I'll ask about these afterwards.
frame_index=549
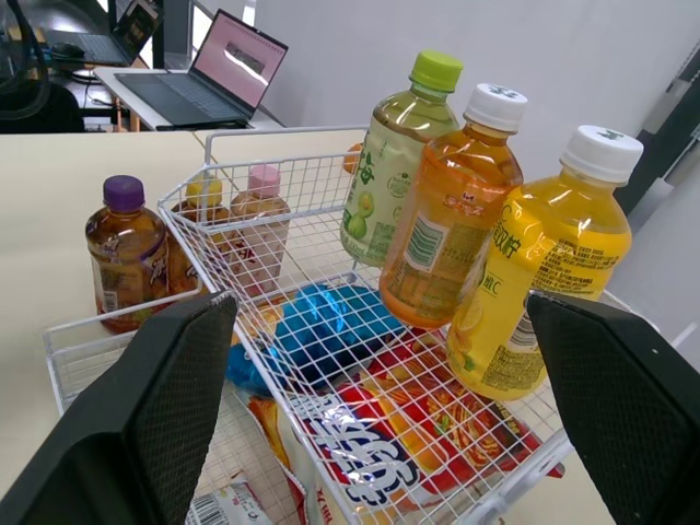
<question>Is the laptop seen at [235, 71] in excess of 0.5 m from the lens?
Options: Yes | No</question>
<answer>Yes</answer>
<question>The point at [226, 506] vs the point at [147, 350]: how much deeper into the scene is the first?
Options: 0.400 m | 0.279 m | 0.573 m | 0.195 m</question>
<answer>0.195 m</answer>
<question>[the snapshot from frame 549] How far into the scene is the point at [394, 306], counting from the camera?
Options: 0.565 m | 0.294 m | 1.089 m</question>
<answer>0.294 m</answer>
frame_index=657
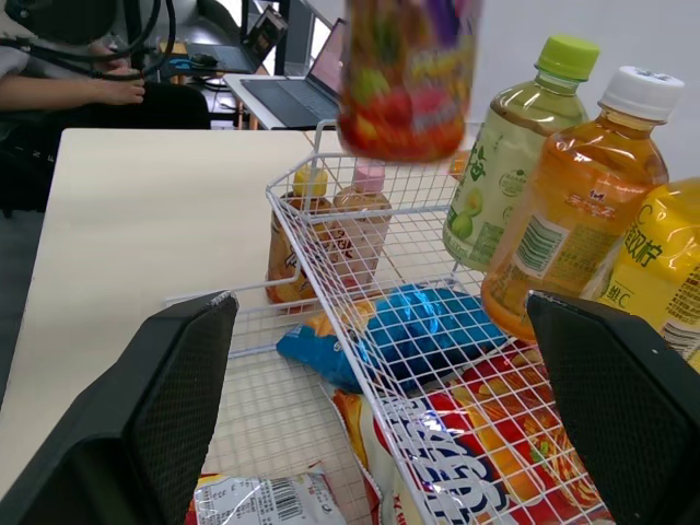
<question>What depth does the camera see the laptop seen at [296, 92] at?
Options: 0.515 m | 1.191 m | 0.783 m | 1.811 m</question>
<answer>1.191 m</answer>
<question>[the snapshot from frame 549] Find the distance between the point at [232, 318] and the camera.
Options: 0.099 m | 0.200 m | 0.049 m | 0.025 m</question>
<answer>0.099 m</answer>
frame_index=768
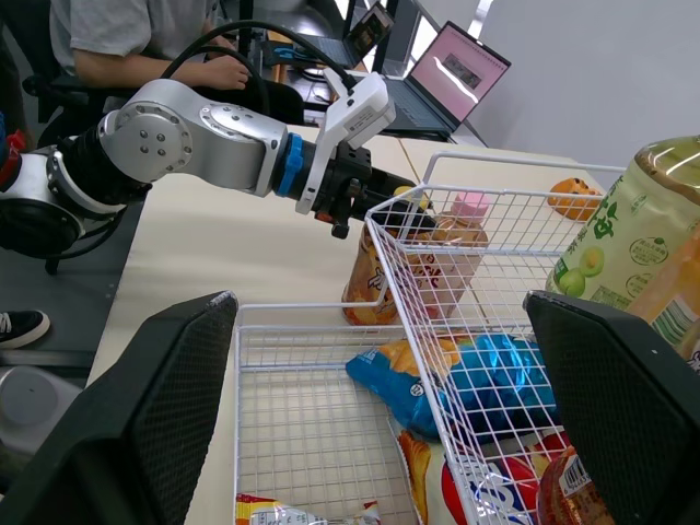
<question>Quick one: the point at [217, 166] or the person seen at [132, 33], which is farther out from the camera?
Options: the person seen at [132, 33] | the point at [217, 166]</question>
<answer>the person seen at [132, 33]</answer>
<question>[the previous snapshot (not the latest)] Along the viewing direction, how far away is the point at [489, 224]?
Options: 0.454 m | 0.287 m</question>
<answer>0.287 m</answer>
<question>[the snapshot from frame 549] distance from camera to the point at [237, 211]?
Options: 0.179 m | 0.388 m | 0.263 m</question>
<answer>0.388 m</answer>
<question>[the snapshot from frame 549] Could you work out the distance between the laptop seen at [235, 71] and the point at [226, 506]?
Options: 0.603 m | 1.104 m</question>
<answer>1.104 m</answer>
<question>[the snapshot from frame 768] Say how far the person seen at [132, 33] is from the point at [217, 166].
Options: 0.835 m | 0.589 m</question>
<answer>0.835 m</answer>
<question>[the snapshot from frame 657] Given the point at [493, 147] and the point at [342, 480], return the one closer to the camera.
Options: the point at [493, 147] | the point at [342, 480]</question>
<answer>the point at [493, 147]</answer>
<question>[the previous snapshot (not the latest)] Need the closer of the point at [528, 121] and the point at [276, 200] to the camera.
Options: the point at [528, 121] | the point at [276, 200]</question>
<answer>the point at [528, 121]</answer>
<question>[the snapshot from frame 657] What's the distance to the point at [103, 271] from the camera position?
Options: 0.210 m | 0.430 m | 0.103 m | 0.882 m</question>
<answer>0.430 m</answer>
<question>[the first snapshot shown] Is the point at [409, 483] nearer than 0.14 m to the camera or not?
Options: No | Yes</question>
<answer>No</answer>
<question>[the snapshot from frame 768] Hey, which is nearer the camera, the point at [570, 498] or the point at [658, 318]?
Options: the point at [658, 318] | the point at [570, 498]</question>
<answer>the point at [570, 498]</answer>
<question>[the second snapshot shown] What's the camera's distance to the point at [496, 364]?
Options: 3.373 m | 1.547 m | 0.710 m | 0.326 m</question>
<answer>0.326 m</answer>
